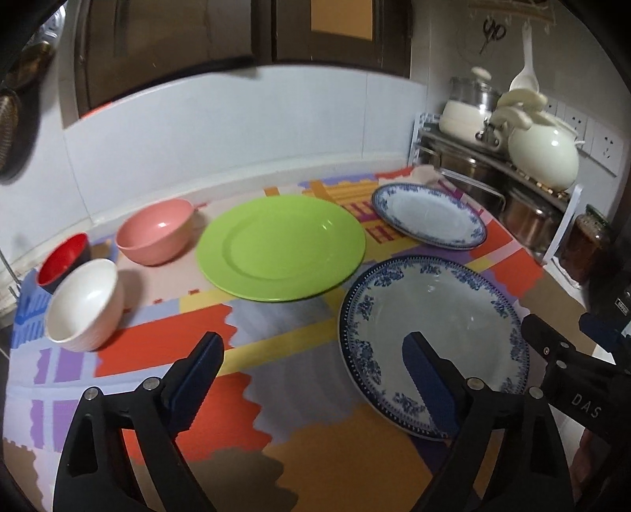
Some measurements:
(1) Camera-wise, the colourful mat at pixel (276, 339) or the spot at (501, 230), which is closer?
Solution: The colourful mat at pixel (276, 339)
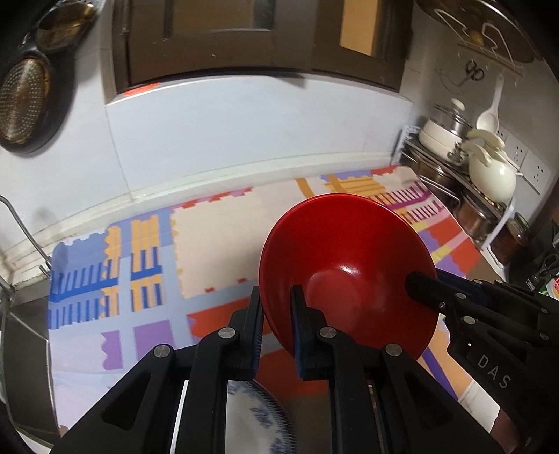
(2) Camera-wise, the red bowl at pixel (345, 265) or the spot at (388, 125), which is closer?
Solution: The red bowl at pixel (345, 265)
